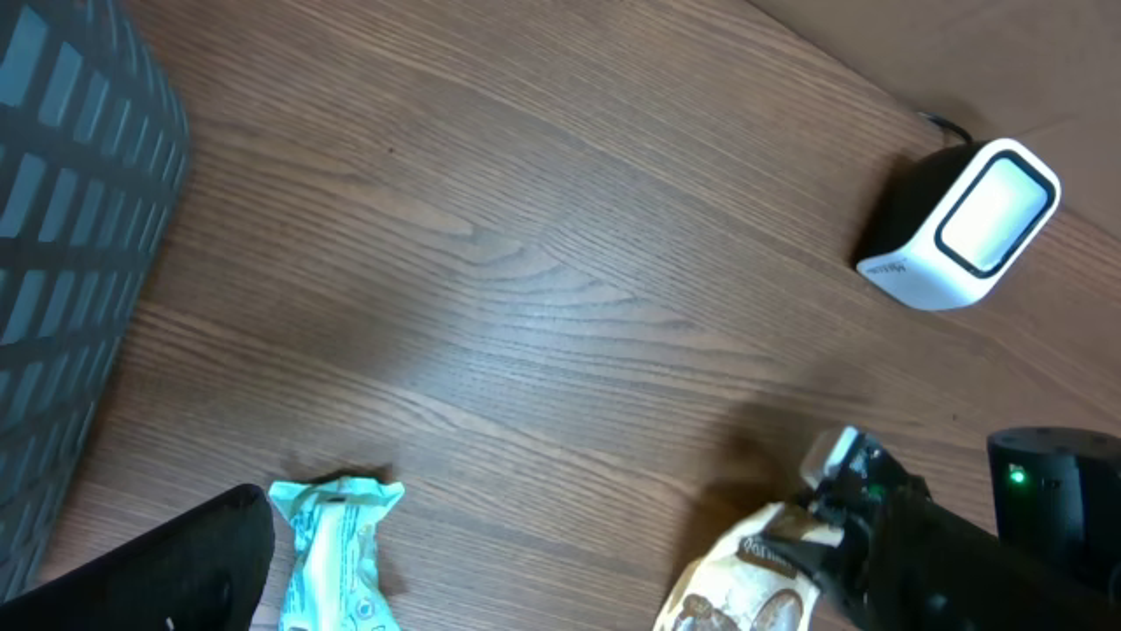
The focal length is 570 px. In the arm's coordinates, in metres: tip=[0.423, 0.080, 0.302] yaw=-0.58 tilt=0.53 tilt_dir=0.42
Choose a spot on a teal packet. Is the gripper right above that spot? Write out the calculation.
Teal packet: at (333, 510)
Going straight down, the gripper lands at: (425, 357)
Gap right in the image ≈ -0.056 m
Gap up in the image ≈ -0.087 m
Image right, in the arm's axes = (cos(yaw), sin(yaw)) = (cos(-0.58), sin(-0.58)) = (0.836, -0.548)
Image up, in the arm's axes = (-sin(yaw), cos(yaw)) = (0.548, 0.836)
Move = gap right × image right + gap up × image up = -0.056 × (0.836, -0.548) + (-0.087) × (0.548, 0.836) = (-0.094, -0.042) m
Goal = tip + move = (0.423, 0.080) + (-0.094, -0.042) = (0.329, 0.038) m
Length of the move = √((-0.094)² + (-0.042)²) = 0.103 m
Lined up (within 0.02 m)? 0.103 ≥ 0.02, so no
